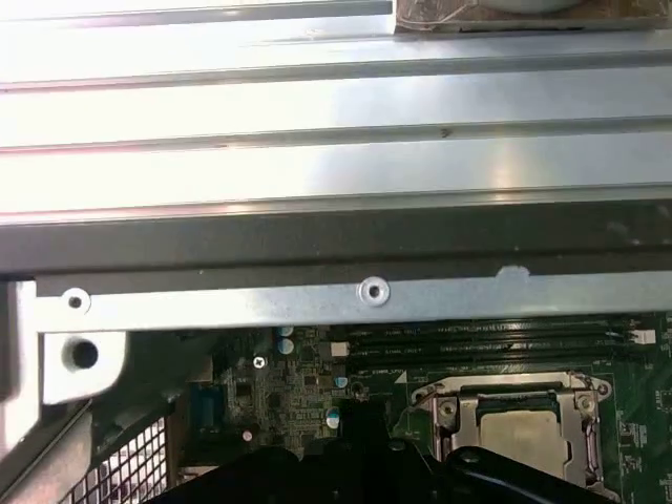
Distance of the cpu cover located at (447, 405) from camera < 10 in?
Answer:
Yep
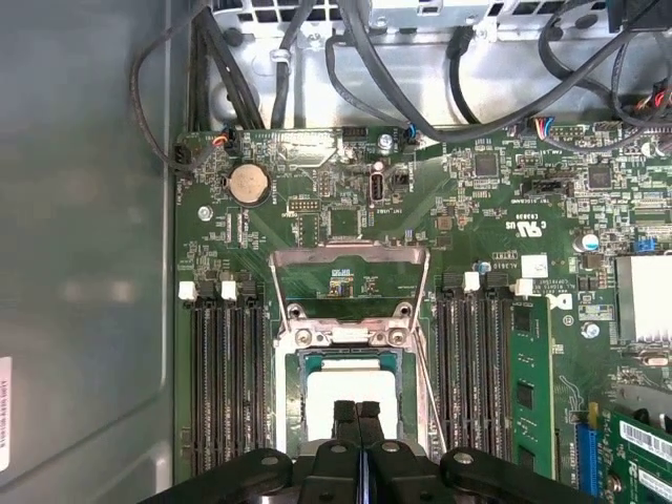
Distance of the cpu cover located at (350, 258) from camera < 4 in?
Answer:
Nope
